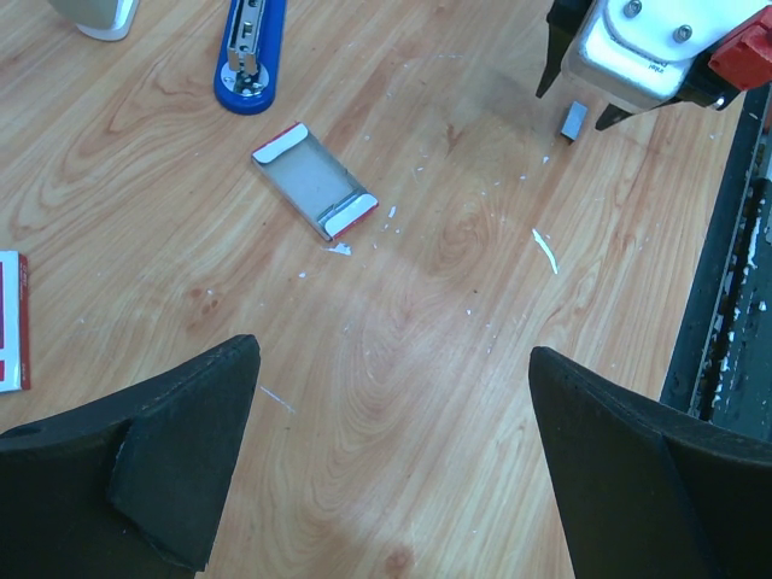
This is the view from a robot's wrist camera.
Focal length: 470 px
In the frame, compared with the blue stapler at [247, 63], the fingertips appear lower.
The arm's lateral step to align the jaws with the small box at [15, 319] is 18.1 cm left.
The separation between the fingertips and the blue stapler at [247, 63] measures 21.3 cm.
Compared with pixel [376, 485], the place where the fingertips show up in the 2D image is higher.
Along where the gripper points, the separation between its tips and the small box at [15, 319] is 4.7 cm.
